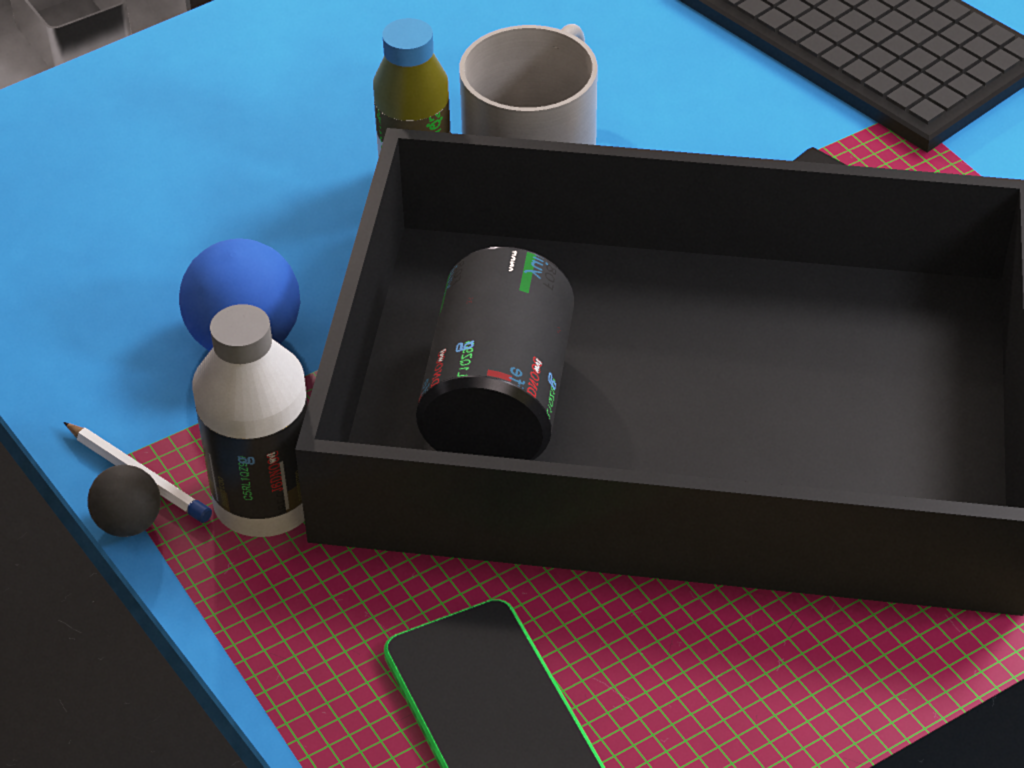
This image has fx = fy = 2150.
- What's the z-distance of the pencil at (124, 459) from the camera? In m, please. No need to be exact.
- The pencil at (124, 459) sits about 1.2m away.
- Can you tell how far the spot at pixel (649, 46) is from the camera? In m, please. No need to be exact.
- That's 1.5m.
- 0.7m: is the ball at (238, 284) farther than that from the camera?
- Yes
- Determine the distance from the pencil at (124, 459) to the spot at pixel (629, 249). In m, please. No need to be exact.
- Roughly 0.3m.
